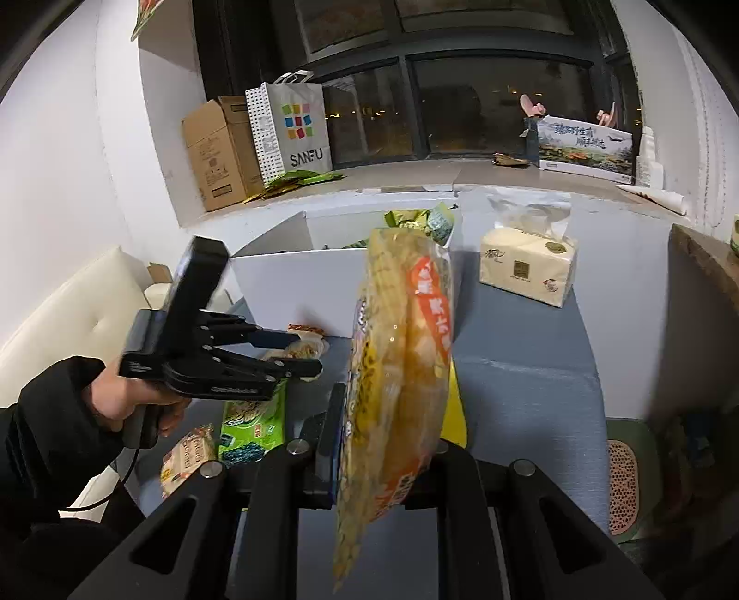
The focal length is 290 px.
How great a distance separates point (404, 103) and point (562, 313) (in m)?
0.898

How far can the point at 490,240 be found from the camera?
0.346m

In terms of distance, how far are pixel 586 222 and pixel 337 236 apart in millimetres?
450

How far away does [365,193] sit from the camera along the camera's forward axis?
512 millimetres

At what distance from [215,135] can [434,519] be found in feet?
3.411

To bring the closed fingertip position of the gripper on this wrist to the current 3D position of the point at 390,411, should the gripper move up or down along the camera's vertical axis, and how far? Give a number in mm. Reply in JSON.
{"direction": "up", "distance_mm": 18}

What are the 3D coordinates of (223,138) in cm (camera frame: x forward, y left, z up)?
(68.2, 44.5, 57.2)

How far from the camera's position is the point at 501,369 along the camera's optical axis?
0.851 feet

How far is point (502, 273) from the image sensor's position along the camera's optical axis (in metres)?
0.352

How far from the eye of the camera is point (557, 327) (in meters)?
0.285

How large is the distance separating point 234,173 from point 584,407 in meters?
1.001

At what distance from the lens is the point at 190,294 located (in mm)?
163

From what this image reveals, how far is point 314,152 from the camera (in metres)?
0.917

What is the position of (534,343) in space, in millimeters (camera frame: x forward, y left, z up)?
(276, -191, -27)

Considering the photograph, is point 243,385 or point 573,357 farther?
point 573,357

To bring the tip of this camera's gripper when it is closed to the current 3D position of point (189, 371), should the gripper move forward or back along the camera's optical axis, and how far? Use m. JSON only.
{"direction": "forward", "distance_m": 0.036}

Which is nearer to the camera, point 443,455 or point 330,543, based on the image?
point 443,455

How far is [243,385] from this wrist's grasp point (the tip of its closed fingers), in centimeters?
10.5

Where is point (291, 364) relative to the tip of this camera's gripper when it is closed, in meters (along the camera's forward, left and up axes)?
(0.107, 0.063, -0.002)

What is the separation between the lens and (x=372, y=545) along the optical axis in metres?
0.151

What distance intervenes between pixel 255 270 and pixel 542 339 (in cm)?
35.0

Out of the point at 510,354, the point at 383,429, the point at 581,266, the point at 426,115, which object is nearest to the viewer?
the point at 383,429

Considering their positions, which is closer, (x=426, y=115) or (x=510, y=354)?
(x=510, y=354)

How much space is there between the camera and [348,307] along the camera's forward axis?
0.313 meters

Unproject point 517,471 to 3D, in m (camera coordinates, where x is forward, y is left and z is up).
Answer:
(0.062, -0.042, -0.042)

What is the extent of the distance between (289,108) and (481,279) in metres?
0.862

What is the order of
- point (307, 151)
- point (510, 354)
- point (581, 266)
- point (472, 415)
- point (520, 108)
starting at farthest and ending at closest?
point (307, 151) → point (520, 108) → point (581, 266) → point (510, 354) → point (472, 415)
